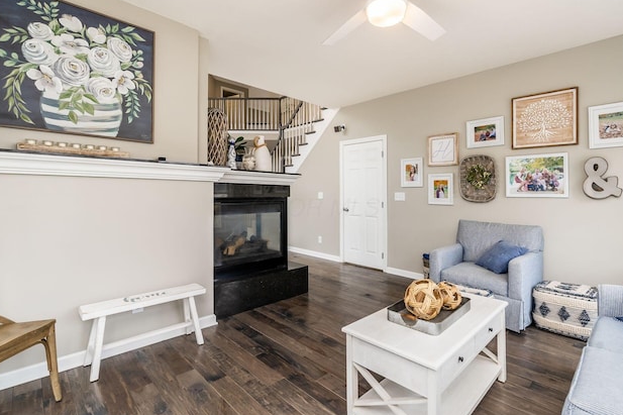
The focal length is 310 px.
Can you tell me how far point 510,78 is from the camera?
3.36 meters

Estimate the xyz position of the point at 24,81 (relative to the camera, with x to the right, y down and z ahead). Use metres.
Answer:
(-1.80, -0.79, 1.98)

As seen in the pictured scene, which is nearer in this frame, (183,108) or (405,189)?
(183,108)

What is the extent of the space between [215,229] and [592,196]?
355 cm

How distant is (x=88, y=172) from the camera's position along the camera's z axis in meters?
2.11

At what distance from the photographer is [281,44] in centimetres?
301

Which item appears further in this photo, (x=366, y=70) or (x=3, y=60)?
(x=366, y=70)

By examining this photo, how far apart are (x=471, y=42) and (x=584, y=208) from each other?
1.90m

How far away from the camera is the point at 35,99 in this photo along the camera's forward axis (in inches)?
79.4

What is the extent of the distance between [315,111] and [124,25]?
3.83 m

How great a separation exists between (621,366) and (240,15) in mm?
3120

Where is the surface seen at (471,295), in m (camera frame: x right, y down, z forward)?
(1.04, 0.57, 2.03)

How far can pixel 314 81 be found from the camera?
3.96 meters

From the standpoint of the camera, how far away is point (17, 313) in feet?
6.34

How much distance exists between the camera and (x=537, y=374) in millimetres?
2018

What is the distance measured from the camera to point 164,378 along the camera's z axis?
1.98 meters

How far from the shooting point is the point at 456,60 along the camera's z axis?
10.7ft

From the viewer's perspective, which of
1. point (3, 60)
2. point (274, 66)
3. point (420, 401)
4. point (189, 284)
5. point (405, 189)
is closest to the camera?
point (420, 401)

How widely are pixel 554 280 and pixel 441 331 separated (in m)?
2.46

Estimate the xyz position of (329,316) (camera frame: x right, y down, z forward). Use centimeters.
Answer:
(17, 104, 298)

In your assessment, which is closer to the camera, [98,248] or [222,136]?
[98,248]

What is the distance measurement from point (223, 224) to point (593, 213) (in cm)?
352

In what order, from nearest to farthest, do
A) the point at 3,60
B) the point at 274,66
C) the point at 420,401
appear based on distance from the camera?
1. the point at 420,401
2. the point at 3,60
3. the point at 274,66
